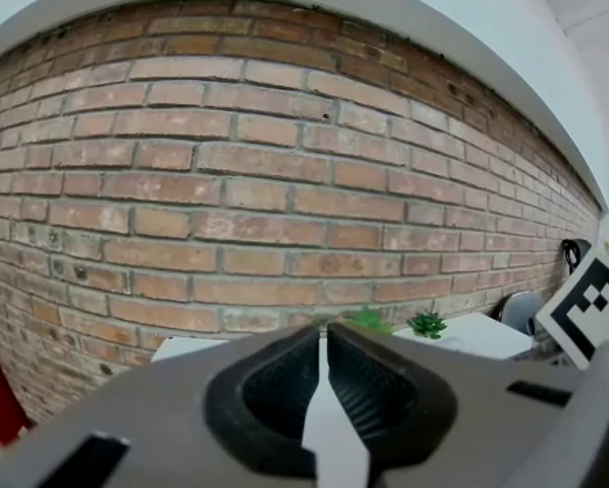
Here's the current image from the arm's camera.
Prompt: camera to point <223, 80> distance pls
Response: Approx. 291mm

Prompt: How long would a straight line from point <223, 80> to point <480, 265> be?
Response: Approx. 760mm

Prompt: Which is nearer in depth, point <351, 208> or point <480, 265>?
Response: Point <351, 208>

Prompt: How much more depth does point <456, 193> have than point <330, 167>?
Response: Approx. 60mm

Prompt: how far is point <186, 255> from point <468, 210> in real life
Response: Approx. 636mm

